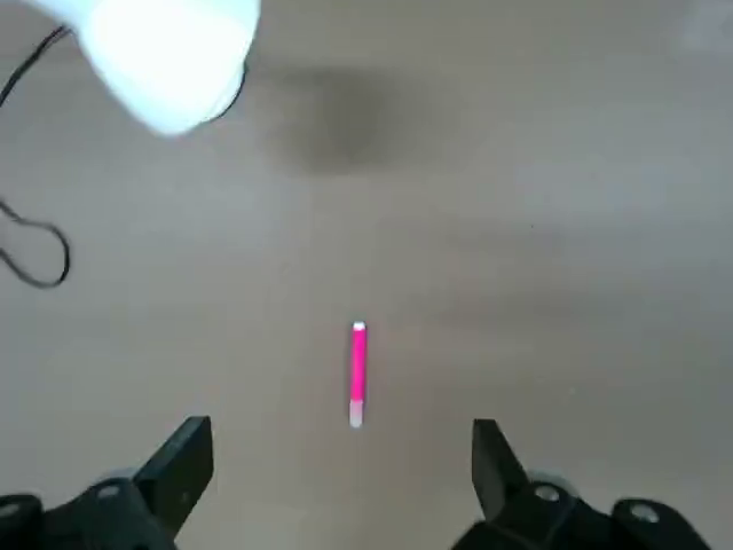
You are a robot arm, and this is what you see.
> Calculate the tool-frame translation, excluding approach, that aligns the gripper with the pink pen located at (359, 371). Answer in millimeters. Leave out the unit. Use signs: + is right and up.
-10, -110
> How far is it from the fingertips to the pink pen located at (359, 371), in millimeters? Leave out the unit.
398
